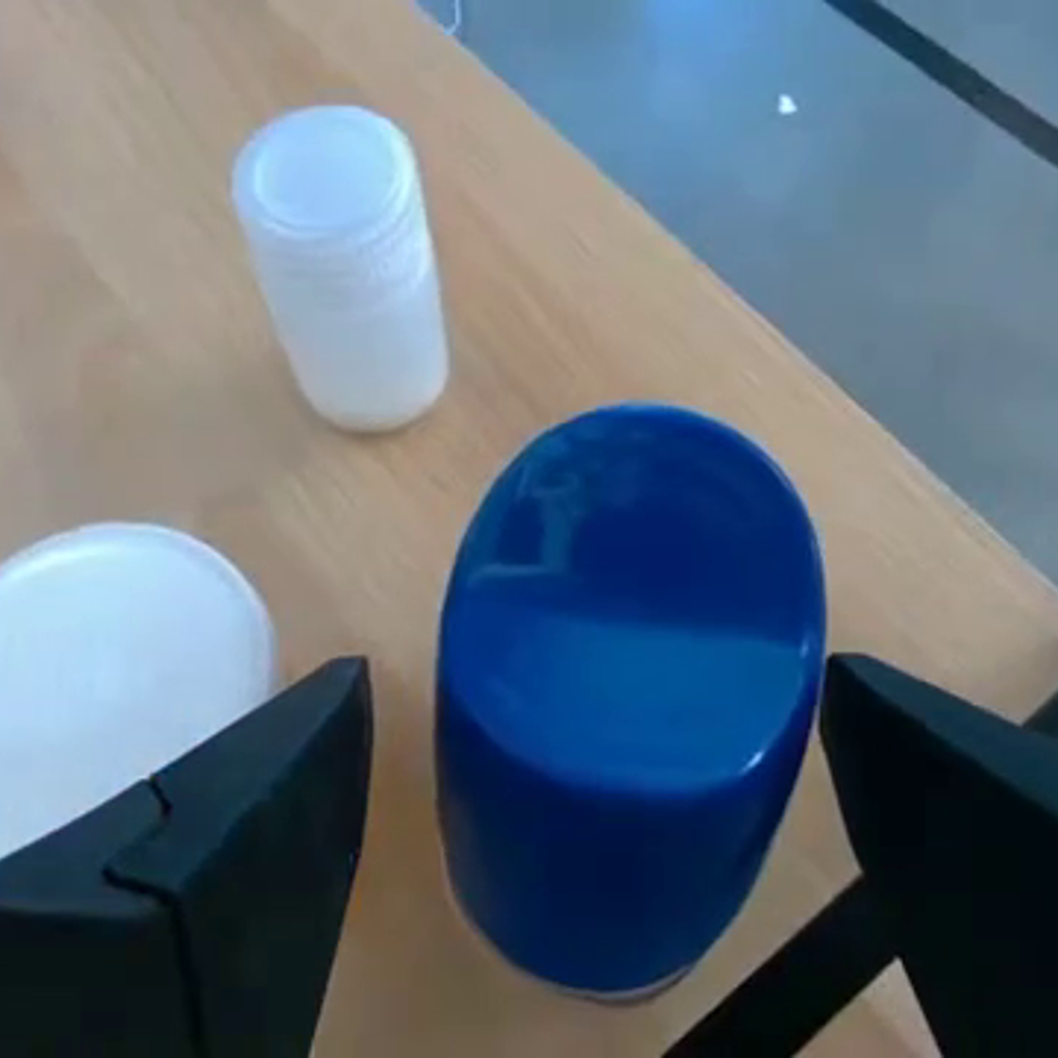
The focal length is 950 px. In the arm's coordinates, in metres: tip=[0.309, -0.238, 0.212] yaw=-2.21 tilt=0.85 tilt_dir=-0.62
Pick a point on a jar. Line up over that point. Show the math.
Jar: at (627, 683)
Spot straight below the gripper: (614, 690)
Gap right in the image ≈ 0.000 m
Gap up in the image ≈ -0.004 m
Image right, in the arm's axes = (cos(yaw), sin(yaw)) = (cos(-2.21), sin(-2.21)) = (-0.597, -0.803)
Image up, in the arm's axes = (-sin(yaw), cos(yaw)) = (0.803, -0.597)
Move = gap right * image right + gap up * image up = 0.000 * (-0.597, -0.803) + (-0.004) * (0.803, -0.597) = (-0.003, 0.002) m
Target = tip + move = (0.309, -0.238) + (-0.003, 0.002) = (0.306, -0.236) m
Distance to move = sqrt((-0.003)^2 + 0.002^2) = 0.004 m
Lined up before the move (within 0.02 m)? 0.004 < 0.02, so yes
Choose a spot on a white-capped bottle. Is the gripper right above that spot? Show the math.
White-capped bottle: at (342, 271)
Spot straight below the gripper: (614, 690)
Gap right in the image ≈ -0.042 m
Gap up in the image ≈ 0.080 m
Image right, in the arm's axes = (cos(yaw), sin(yaw)) = (cos(-2.21), sin(-2.21)) = (-0.597, -0.803)
Image up, in the arm's axes = (-sin(yaw), cos(yaw)) = (0.803, -0.597)
Move = gap right * image right + gap up * image up = -0.042 * (-0.597, -0.803) + 0.080 * (0.803, -0.597) = (0.089, -0.014) m
Target = tip + move = (0.309, -0.238) + (0.089, -0.014) = (0.398, -0.252) m
Distance to move = sqrt(0.089^2 + (-0.014)^2) = 0.090 m
Lined up (within 0.02 m)? 0.090 >= 0.02, so no
